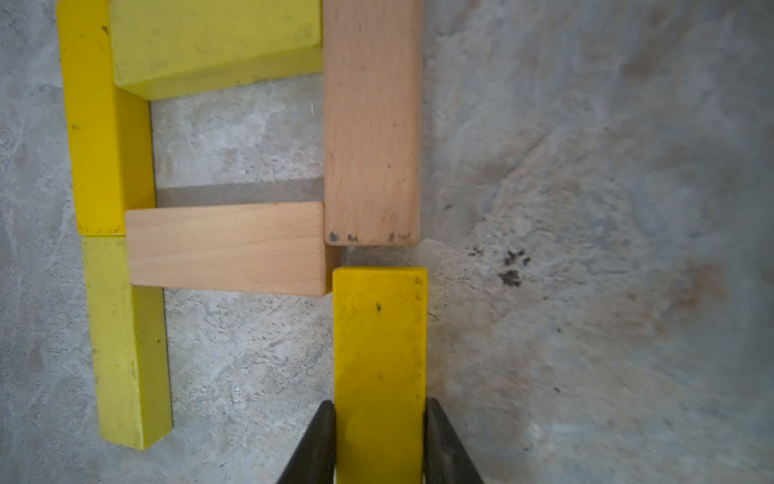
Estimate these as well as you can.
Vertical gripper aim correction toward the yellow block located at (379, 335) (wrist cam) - up
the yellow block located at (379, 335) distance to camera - 7.9 centimetres
